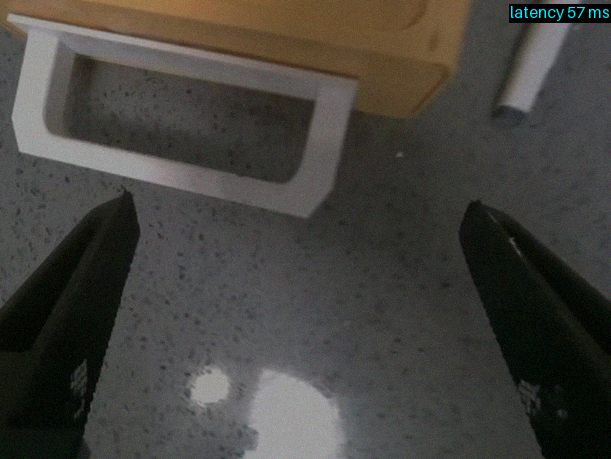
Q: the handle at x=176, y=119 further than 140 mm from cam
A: yes
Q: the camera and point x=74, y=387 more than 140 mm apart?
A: no
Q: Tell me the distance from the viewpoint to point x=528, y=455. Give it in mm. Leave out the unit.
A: 228
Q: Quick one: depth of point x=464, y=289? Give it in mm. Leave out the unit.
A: 228
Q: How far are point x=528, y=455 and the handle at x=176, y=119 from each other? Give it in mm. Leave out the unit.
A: 242
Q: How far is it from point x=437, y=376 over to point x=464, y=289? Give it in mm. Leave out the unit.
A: 45
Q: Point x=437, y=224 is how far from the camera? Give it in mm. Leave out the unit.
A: 229
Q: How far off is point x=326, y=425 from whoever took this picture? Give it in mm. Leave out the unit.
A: 229
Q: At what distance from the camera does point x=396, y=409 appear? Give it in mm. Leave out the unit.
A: 228
